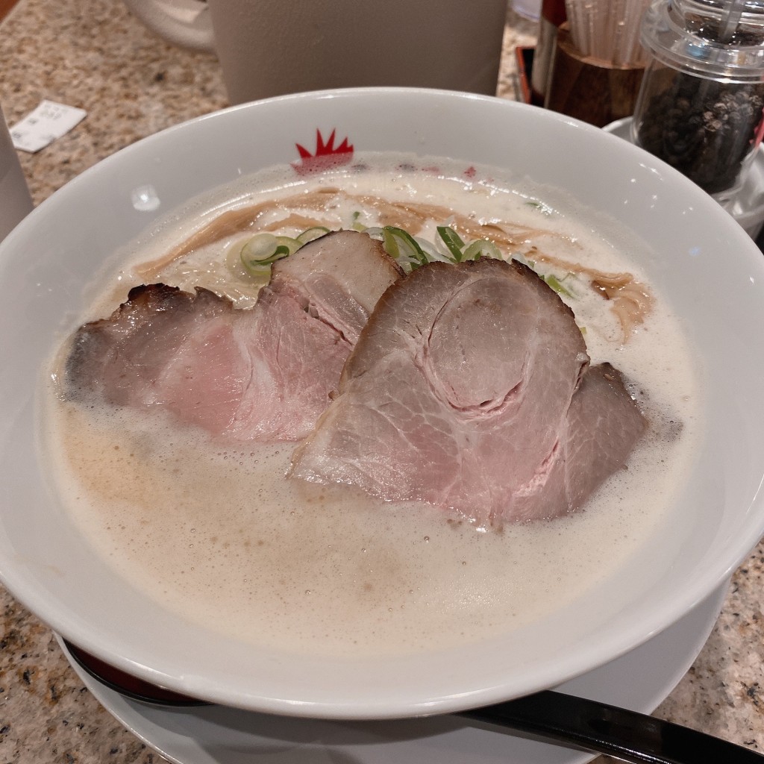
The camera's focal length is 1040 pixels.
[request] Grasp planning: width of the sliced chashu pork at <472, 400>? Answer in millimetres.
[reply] 77 millimetres
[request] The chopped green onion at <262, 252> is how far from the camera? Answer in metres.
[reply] 0.318 metres
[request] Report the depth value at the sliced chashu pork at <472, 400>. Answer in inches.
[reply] 10.6 inches
